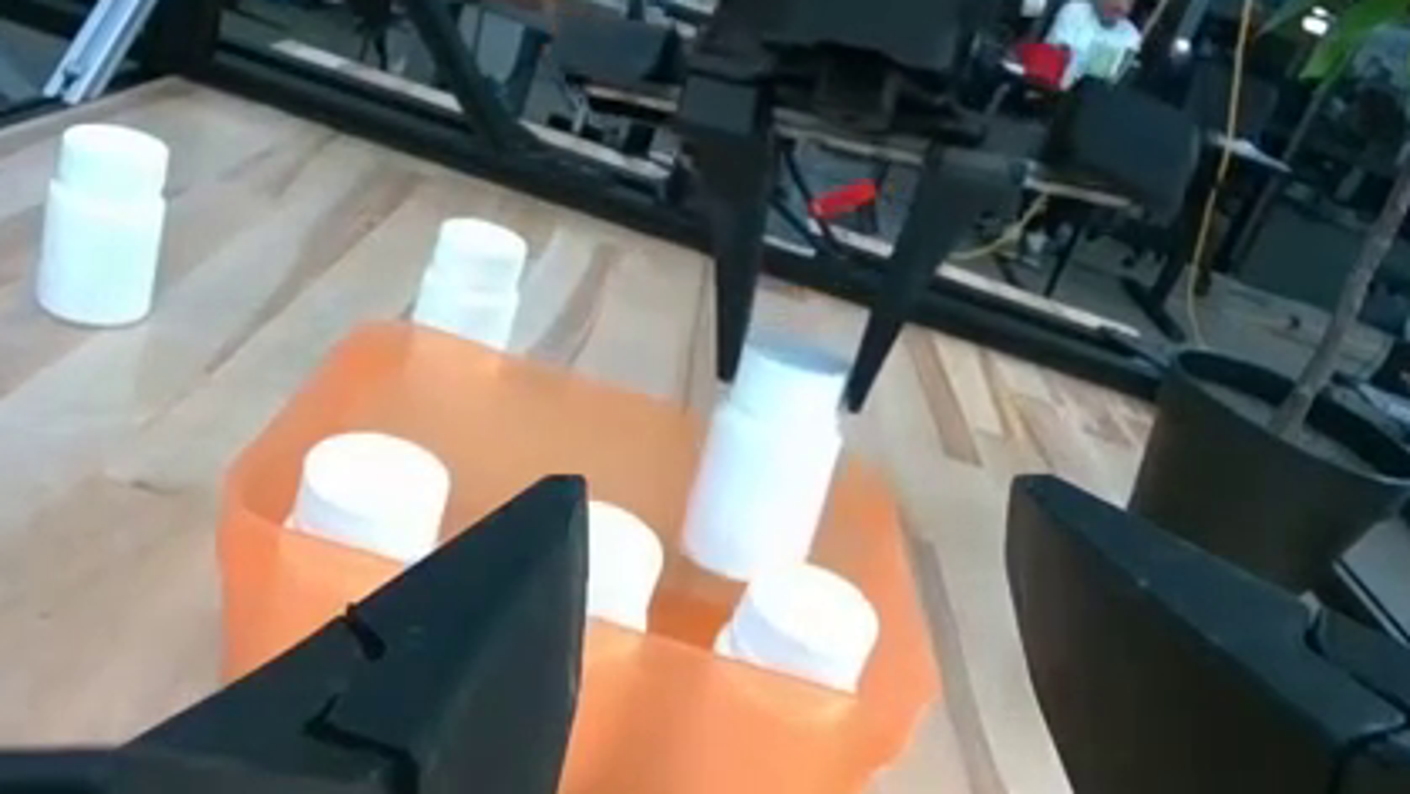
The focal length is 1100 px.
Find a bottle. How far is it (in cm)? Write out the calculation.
Location: (102, 233)
Edges: (90, 326), (115, 125)
Apparent size = √((115 − 90)² + (326 − 125)²) = 203 px
Real size ≈ 7.7 cm
Depth = focal length × real size / apparent size = 1100 × 7.7 / 203 = 41.7 cm
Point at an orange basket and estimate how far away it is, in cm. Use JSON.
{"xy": [721, 758], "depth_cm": 27.8}
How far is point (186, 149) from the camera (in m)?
0.613
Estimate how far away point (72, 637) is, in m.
0.289
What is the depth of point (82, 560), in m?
0.313
